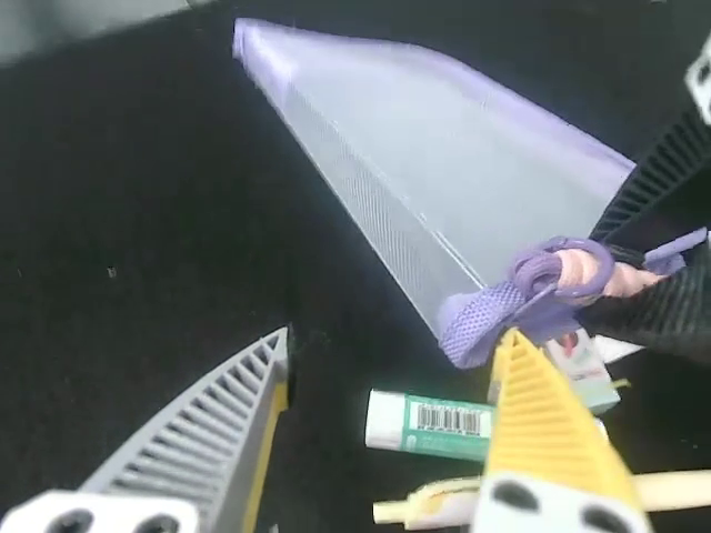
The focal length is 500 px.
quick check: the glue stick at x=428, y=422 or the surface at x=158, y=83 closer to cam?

glue stick at x=428, y=422

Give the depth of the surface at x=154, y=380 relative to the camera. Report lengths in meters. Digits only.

0.224

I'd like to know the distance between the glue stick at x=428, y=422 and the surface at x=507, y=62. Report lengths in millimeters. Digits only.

258

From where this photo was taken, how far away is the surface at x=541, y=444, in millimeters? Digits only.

89

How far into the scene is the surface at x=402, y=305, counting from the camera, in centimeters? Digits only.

23.4

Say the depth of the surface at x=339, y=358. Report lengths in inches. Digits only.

8.7

